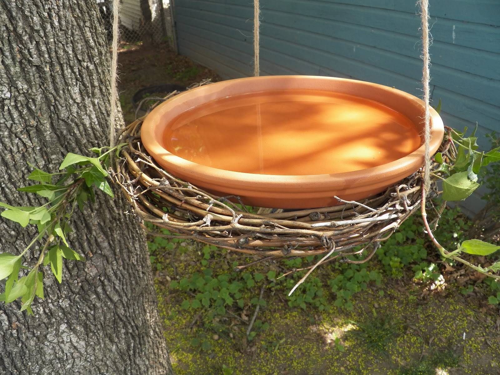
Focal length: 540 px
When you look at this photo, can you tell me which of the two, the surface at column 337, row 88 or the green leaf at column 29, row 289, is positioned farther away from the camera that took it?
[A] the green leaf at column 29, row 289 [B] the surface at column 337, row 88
B

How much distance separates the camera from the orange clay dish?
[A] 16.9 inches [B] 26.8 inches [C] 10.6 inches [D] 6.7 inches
B

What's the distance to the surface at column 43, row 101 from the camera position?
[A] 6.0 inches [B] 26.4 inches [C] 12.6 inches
B

